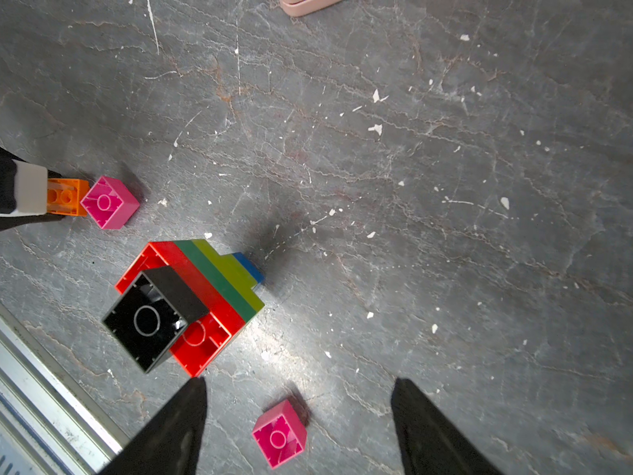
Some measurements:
(1) Estimate the camera's range to point (63, 424). Answer in meters.
Solution: 0.253m
(2) How far from the camera would you say point (398, 178) is? Answer in meters.
Solution: 0.217m
(3) please estimate depth for point (25, 240)
Answer in meters.
Solution: 0.254m
(4) Give me the depth of point (89, 407). Answer in meters.
Solution: 0.251m
(5) How far from the camera would you say point (67, 229) is? Answer in meters.
Solution: 0.249m
(6) what depth is point (229, 148) at
Answer in meters.
Solution: 0.230m
